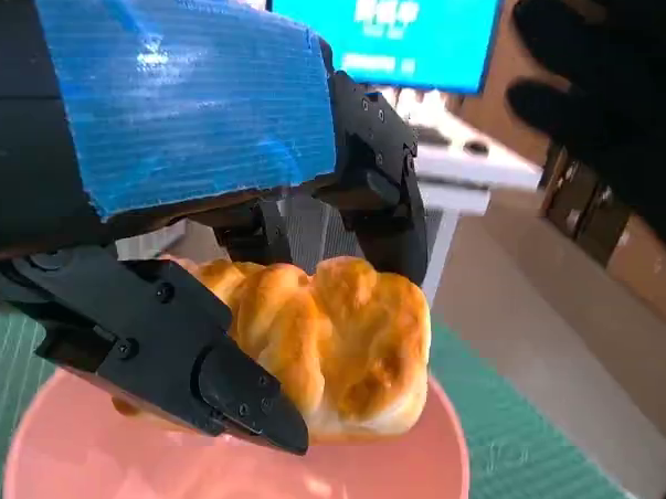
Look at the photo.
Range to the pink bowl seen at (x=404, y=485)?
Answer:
8.8 inches
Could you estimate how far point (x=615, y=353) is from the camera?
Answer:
72.4 inches
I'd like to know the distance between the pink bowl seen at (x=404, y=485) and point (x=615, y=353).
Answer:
80.0 inches
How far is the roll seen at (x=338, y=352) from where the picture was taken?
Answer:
5.3 inches
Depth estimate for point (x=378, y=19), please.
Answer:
40.5 inches
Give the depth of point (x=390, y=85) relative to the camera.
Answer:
43.3 inches
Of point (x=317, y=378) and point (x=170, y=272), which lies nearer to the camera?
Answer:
point (x=170, y=272)
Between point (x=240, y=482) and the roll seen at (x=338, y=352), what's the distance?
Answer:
6.8 inches
